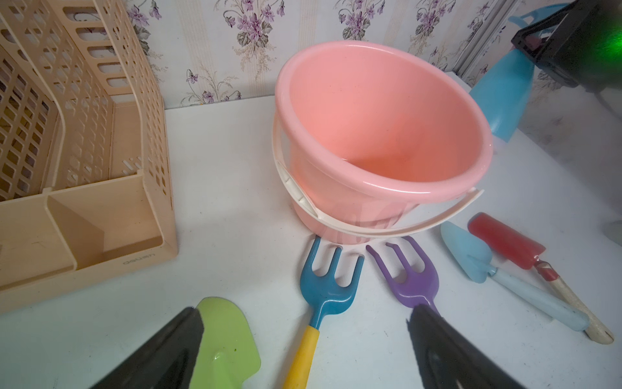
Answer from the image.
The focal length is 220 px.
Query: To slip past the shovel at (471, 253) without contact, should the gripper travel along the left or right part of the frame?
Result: left
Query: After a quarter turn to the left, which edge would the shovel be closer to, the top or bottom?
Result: top
